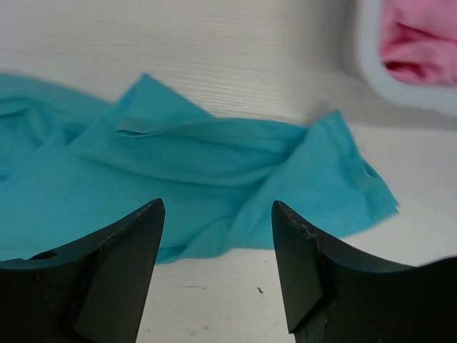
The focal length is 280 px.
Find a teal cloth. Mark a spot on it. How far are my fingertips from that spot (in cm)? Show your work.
Where the fingertips would meet: pixel (216, 207), depth ≈ 14.9 cm
Teal cloth: pixel (84, 158), depth ≈ 25.6 cm
Ahead = object depth - fingertip depth = 25.6 - 14.9 = 10.7 cm
Right of the fingertips ≈ -12.7 cm
Down from the fingertips ≈ -3.2 cm
Straight-line distance = √(ahead² + right² + down²) = √(10.7² + (-12.7)² + (-3.2)²) = 16.9 cm
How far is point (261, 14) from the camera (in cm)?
25.9
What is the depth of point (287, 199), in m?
0.277
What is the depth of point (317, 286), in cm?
7.9
